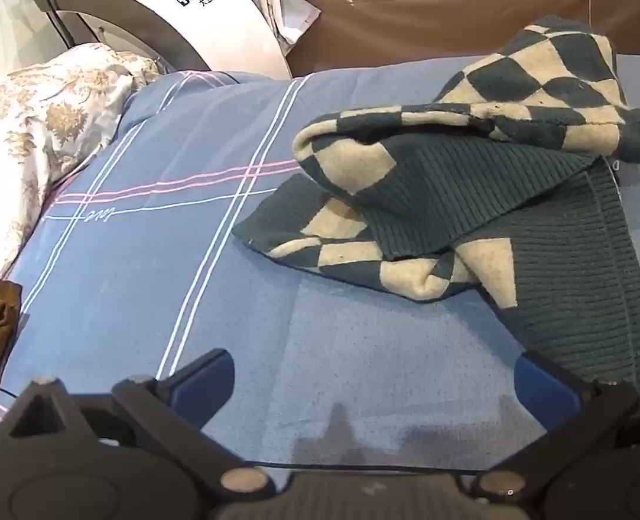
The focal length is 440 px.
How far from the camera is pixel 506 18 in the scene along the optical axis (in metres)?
0.93

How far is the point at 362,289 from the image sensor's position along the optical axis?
1.111 ft

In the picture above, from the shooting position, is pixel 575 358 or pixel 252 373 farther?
pixel 252 373

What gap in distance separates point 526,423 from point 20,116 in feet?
2.48

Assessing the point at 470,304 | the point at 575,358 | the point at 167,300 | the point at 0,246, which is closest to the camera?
the point at 575,358

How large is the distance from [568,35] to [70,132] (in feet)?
2.30

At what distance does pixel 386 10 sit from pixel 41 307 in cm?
104.6

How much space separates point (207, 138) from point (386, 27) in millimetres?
756

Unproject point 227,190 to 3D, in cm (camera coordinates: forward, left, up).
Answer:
(47.9, 10.4, 7.6)

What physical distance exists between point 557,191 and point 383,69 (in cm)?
33.5

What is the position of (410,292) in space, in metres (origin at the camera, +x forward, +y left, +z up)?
(0.311, -0.064, -0.023)

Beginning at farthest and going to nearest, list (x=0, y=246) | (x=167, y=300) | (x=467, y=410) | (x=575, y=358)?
(x=0, y=246) → (x=167, y=300) → (x=467, y=410) → (x=575, y=358)

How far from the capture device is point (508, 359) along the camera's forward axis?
0.27m

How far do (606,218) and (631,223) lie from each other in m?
0.06

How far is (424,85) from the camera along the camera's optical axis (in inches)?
19.00

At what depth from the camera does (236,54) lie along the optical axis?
35.62 inches

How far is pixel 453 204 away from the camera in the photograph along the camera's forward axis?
29.4 centimetres

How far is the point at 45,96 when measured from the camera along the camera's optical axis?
0.58 metres

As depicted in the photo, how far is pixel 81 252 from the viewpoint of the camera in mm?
509

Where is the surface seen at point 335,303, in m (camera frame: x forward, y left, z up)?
(0.337, -0.012, -0.033)

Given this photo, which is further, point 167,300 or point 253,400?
point 167,300

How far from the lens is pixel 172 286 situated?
1.344ft
